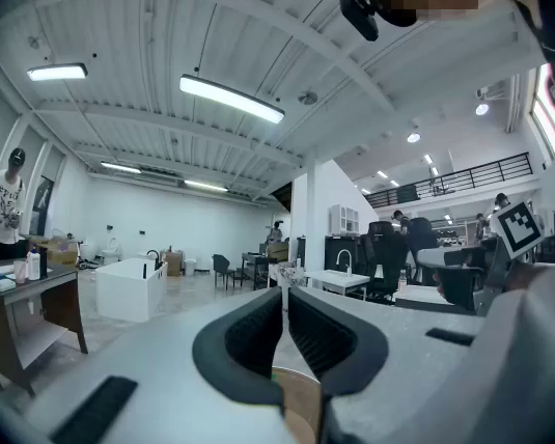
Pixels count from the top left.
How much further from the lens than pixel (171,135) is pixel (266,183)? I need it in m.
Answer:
1.97 metres
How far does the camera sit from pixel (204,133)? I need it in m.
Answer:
2.05 metres
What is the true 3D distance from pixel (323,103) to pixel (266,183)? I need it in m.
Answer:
2.83 metres
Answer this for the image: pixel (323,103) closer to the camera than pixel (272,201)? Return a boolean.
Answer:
true
